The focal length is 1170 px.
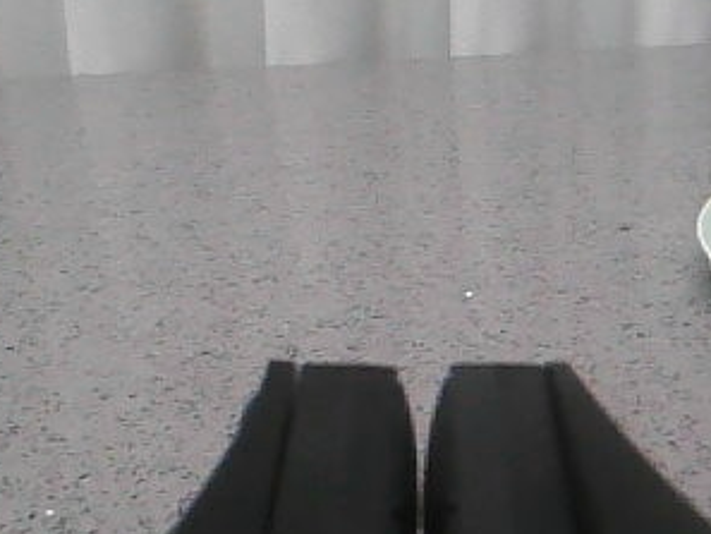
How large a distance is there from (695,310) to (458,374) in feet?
0.98

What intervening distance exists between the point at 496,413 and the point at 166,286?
351 millimetres

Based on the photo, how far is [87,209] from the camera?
539 millimetres

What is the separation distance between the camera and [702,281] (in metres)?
0.41

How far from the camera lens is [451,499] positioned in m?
0.10

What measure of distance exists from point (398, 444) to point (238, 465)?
0.047 ft

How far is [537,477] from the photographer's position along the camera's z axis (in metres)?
0.10

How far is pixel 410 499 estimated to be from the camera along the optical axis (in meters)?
0.10

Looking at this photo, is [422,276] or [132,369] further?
[422,276]

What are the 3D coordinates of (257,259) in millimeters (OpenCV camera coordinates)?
(-38, -3, 466)

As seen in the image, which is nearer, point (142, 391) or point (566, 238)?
point (142, 391)

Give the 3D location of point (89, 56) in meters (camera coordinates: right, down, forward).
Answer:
(-0.179, -0.142, 0.795)

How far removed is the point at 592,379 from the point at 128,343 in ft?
0.51

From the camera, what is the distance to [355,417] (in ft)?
0.35

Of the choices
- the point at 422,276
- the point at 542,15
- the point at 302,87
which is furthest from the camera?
the point at 542,15

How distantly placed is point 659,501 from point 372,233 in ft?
1.30

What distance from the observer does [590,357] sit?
0.37m

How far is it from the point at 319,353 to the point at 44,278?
0.13 m

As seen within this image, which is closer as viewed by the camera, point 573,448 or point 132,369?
point 573,448

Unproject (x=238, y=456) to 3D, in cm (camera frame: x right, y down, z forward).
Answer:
(-1.0, 1.5, 9.9)

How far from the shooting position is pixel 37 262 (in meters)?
0.48

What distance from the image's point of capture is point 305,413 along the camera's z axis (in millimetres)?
106

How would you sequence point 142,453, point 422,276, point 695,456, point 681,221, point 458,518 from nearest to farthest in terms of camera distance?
1. point 458,518
2. point 695,456
3. point 142,453
4. point 422,276
5. point 681,221
